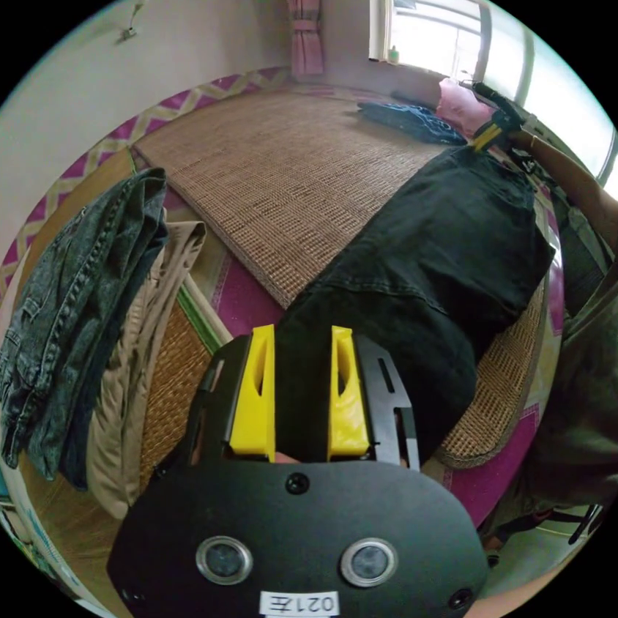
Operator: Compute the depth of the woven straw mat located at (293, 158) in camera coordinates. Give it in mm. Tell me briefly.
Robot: 406 millimeters from the camera.
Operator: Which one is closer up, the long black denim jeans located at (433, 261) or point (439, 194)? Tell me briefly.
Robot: The closer one is the long black denim jeans located at (433, 261).
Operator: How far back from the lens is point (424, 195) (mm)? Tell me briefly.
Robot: Maybe 322 millimeters.
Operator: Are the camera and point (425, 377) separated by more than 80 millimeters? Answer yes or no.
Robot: yes
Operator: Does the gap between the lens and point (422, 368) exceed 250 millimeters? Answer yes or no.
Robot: no
